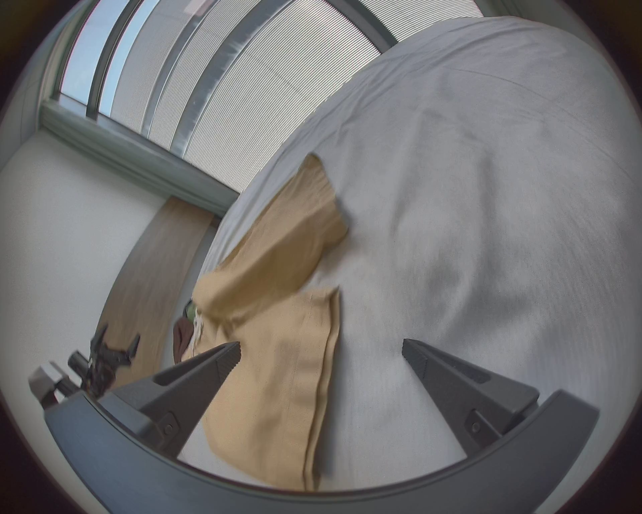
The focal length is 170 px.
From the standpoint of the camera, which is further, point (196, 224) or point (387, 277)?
point (196, 224)

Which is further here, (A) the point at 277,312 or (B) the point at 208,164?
(B) the point at 208,164

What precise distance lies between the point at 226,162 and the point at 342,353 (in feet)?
4.441

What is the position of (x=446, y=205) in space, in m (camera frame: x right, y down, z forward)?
(0.076, -0.032, 0.088)

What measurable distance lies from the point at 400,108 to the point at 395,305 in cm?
24.2

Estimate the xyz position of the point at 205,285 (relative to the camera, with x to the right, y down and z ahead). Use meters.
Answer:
(-0.244, 0.059, 0.325)

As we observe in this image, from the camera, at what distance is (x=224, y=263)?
45.8cm

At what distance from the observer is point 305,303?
0.143 metres

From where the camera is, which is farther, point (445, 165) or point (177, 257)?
point (177, 257)

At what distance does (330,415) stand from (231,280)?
7.09 inches

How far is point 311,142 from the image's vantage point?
1.239 feet

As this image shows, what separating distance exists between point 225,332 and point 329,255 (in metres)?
0.196

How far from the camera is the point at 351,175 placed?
0.182m

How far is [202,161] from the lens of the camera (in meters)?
0.987

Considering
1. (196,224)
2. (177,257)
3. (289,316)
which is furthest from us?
(196,224)

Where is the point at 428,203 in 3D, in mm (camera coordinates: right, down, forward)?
(70, -35, 99)

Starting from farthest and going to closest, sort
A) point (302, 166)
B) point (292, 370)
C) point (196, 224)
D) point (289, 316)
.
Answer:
point (196, 224) > point (302, 166) > point (289, 316) > point (292, 370)

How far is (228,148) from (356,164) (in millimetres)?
1178

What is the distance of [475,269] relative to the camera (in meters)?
0.065

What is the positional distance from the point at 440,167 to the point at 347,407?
0.171 meters

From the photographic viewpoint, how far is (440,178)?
9.8 centimetres

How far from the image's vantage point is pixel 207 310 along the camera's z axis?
25.2cm

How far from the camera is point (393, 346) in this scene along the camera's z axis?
8.3cm
